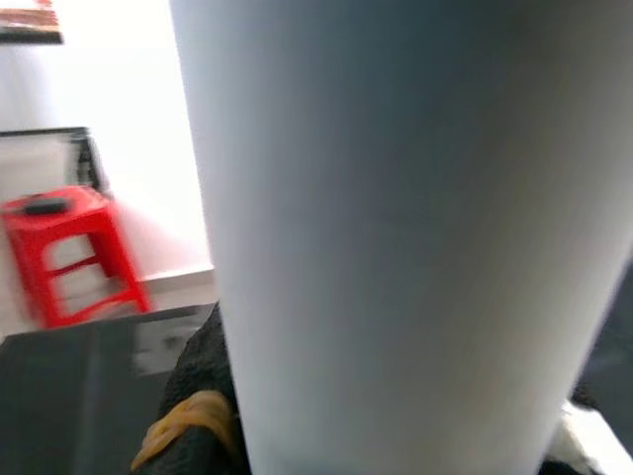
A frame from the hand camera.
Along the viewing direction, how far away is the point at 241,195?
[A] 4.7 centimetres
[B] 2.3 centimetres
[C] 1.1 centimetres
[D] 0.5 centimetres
A
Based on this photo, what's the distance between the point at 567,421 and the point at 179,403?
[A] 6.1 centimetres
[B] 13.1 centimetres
A
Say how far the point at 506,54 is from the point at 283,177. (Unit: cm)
2.4 centimetres.
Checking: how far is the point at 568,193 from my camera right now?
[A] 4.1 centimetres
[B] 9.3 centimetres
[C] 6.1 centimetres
A
